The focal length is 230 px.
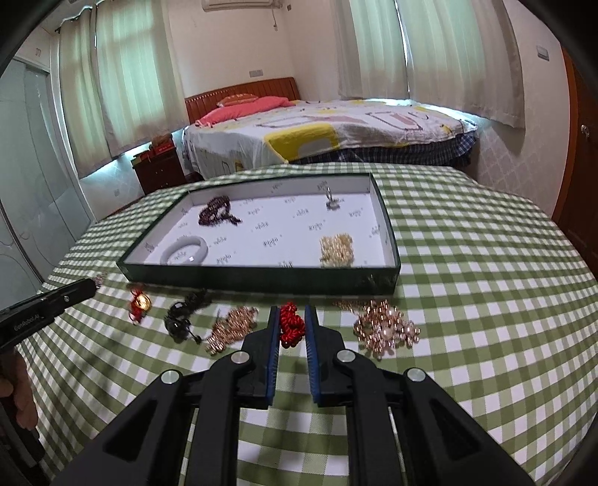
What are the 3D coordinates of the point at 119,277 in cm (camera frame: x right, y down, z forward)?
(-25.9, 3.2, 27.5)

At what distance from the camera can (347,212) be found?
0.30 meters

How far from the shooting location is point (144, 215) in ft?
1.47

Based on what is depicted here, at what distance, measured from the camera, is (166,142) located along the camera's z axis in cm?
177.6

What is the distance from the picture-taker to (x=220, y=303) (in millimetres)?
213

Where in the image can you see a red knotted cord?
[292, 324]

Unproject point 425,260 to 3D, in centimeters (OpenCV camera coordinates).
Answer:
(14.2, 0.4, 21.2)

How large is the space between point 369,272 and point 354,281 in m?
0.02

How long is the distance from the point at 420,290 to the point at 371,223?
0.12m

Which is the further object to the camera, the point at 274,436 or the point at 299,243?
the point at 299,243

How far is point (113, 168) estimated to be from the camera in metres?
1.77

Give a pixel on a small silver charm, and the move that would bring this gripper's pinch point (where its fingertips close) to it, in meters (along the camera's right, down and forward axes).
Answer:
(331, 200), offset (0.056, -0.116, 0.186)

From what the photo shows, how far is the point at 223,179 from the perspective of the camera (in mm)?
514

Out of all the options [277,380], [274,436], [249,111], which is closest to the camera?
[274,436]

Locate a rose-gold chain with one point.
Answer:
(232,329)

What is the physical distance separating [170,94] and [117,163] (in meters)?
0.91

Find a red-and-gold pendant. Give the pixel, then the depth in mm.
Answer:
(140, 303), 216 mm

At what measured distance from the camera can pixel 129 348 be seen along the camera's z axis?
0.586ft

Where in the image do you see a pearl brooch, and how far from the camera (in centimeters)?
[389, 327], 15.3 centimeters

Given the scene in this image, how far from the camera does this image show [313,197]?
1.144ft

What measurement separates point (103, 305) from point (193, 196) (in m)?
0.26

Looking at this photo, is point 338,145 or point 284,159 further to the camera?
point 338,145
